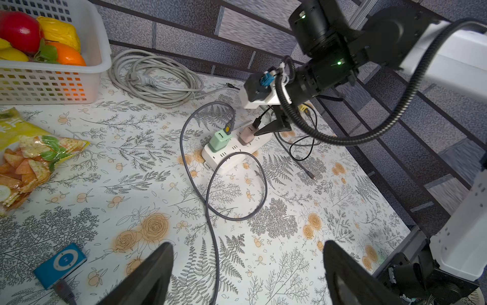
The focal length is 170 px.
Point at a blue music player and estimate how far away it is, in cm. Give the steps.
Location: (70, 257)
Edges: (53, 256), (67, 275)
Size in pixels = √((67 − 53)² + (275 − 256)²) = 24 px
Actual size ≈ 2.9 cm
Distance = focal length × actual size ÷ size in pixels = 170 × 2.9 ÷ 24 = 20.5 cm
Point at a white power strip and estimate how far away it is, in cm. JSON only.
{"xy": [213, 158], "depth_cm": 38.9}
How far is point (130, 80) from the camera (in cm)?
41.9
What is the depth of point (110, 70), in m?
0.433
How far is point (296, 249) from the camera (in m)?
0.374
